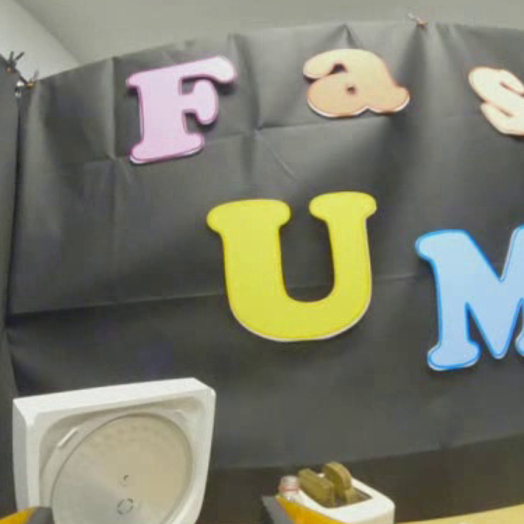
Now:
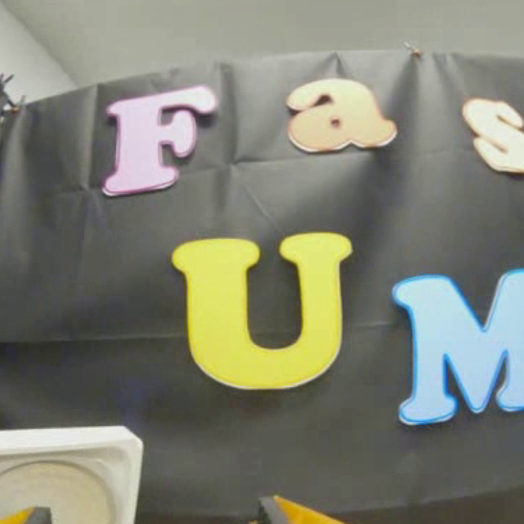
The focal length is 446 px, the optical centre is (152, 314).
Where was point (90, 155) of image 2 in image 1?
[113, 126]
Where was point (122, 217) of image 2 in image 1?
[151, 183]
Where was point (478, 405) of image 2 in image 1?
[499, 351]
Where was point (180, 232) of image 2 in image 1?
[211, 195]
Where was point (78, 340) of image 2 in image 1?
[119, 304]
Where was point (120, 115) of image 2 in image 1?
[141, 86]
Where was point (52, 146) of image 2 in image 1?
[73, 118]
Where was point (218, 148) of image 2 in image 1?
[241, 115]
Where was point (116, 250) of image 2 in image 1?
[149, 215]
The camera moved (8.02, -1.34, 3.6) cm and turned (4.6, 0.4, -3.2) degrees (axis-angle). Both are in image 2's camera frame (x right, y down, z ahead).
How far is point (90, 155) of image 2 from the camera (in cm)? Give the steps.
Match in image 1: (113, 126)
Lens distortion: too large to triangulate
Depth ≈ 114.3 cm
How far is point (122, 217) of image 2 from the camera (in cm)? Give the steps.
Match in image 1: (151, 183)
Lens distortion: too large to triangulate
Depth ≈ 104.3 cm
